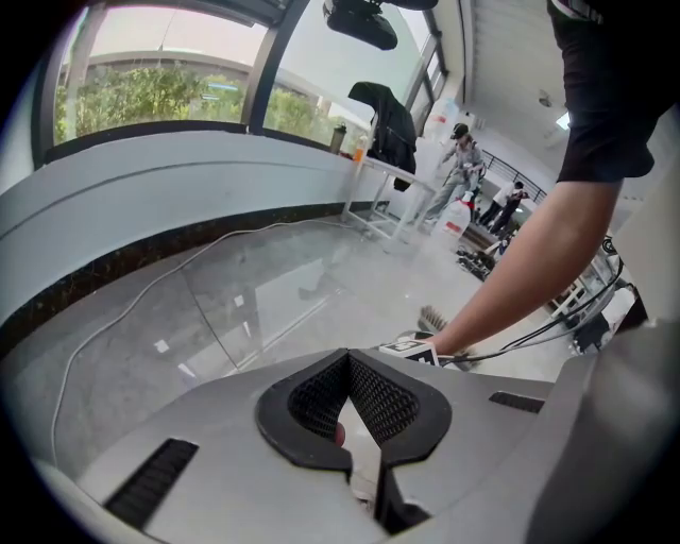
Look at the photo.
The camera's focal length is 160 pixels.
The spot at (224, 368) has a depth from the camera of twenty-five centimetres.
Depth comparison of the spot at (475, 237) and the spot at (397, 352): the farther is the spot at (475, 237).
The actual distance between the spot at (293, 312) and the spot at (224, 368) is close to twenty-one centimetres.
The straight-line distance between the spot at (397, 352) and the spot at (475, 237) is three hundred sixty-five centimetres.
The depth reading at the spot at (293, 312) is forty-two centimetres.
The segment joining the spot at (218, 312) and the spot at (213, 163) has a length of forty-four centimetres.
